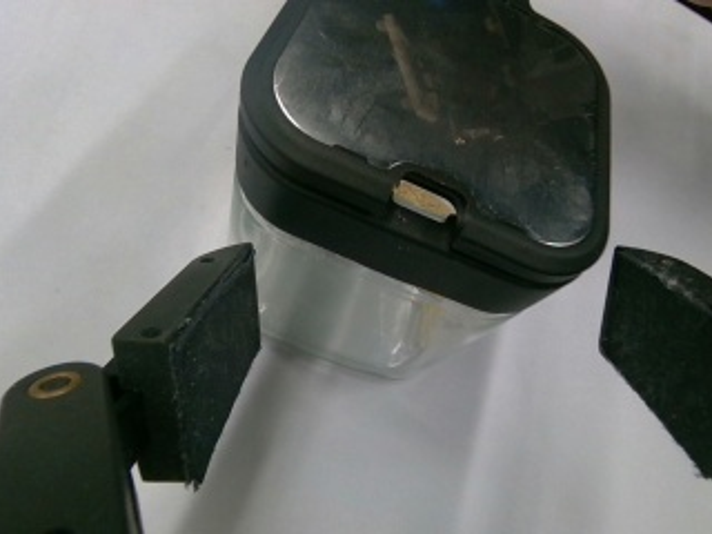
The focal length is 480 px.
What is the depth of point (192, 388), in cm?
6.7
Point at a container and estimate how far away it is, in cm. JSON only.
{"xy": [419, 210], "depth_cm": 8.7}
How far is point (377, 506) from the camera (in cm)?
14.2
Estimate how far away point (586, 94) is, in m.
0.117
